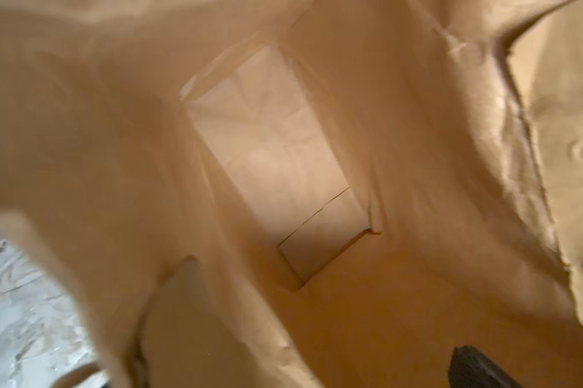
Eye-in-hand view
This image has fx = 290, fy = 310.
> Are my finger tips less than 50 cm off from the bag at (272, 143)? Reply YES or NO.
YES
